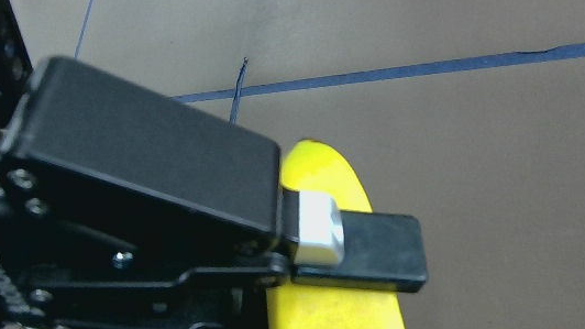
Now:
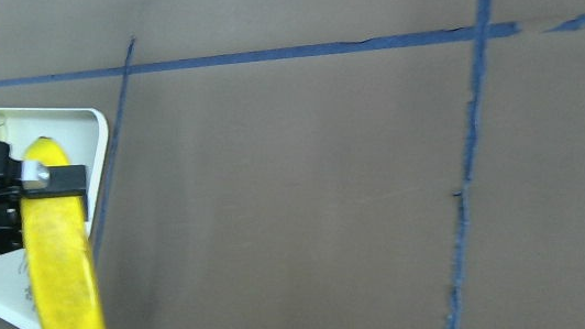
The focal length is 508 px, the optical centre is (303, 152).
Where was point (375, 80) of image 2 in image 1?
[568, 93]
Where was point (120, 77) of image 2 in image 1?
[230, 100]
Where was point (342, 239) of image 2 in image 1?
[534, 280]
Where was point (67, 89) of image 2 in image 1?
hidden
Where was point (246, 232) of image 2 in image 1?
hidden
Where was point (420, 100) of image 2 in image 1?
out of view
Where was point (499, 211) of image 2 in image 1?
out of view
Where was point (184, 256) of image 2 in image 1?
hidden
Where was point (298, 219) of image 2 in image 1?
[469, 255]
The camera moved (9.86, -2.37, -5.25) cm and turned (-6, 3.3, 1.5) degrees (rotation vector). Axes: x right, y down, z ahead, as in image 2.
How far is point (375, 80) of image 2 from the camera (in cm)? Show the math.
Match in image 1: (568, 93)
Lens distortion: small
Corrected for the turn = (568, 93) rotated by (6, -3.3, -1.5) degrees = (534, 34)
Shift in x = 534 - 375 = 159 px
Pixels from centre = 534 - 303 = 231 px
Depth = (focal length * move right - pixels from centre * move ahead) / shift = (508 * 9.86 - 231 * (-5.25)) / 159 = (5008.88 - (-1212.75)) / 159 = 6221.63 / 159 = 39.1 cm
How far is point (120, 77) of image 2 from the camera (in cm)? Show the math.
Match in image 1: (230, 100)
Lens distortion: small
Corrected for the turn = (230, 100) rotated by (6, -3.3, -1.5) degrees = (196, 47)
Shift in x = 196 - 120 = 76 px
Pixels from centre = 196 - 303 = -107 px
Depth = (focal length * move right - pixels from centre * move ahead) / shift = (508 * 9.86 - (-107) * (-5.25)) / 76 = (5008.88 - 561.75) / 76 = 4447.13 / 76 = 58.5 cm
